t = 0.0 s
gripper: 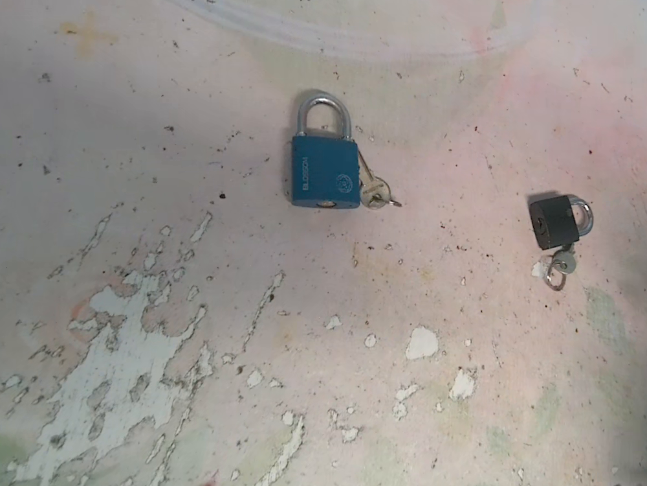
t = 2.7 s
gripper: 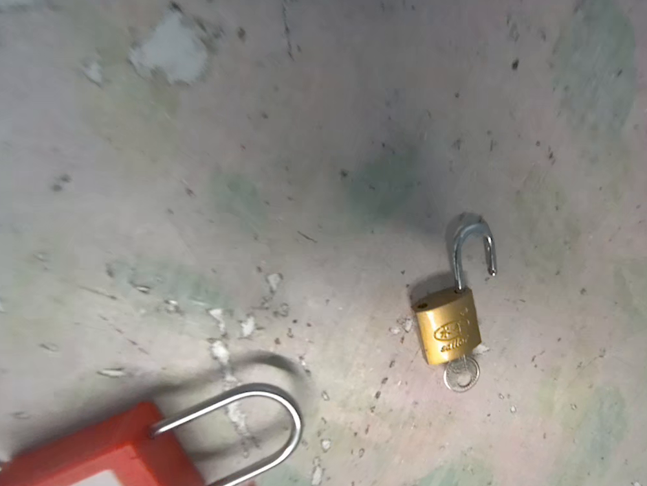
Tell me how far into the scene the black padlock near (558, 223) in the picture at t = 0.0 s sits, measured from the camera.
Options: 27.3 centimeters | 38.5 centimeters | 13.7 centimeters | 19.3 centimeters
27.3 centimeters
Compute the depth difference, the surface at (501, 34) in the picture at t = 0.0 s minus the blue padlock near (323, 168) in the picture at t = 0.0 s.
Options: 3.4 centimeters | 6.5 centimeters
6.5 centimeters
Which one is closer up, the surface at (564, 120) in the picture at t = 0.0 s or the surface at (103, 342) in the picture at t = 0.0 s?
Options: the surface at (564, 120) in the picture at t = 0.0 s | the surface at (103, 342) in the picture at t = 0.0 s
the surface at (103, 342) in the picture at t = 0.0 s
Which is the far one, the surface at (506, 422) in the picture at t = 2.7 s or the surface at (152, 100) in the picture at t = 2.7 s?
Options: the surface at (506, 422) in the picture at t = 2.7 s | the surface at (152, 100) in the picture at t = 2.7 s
the surface at (506, 422) in the picture at t = 2.7 s
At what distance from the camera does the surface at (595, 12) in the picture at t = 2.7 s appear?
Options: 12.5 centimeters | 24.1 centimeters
12.5 centimeters
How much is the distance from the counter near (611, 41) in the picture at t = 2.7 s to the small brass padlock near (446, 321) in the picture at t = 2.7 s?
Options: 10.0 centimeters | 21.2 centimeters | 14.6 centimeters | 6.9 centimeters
10.0 centimeters
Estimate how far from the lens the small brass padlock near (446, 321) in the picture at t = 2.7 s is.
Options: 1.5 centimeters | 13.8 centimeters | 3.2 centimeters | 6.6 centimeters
13.8 centimeters
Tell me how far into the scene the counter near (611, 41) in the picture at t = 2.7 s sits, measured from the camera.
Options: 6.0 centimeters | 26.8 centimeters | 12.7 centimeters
12.7 centimeters
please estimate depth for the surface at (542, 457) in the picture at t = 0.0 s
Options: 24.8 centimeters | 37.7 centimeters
24.8 centimeters
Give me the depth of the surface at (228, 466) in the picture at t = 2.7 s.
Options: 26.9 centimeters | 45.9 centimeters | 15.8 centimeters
15.8 centimeters
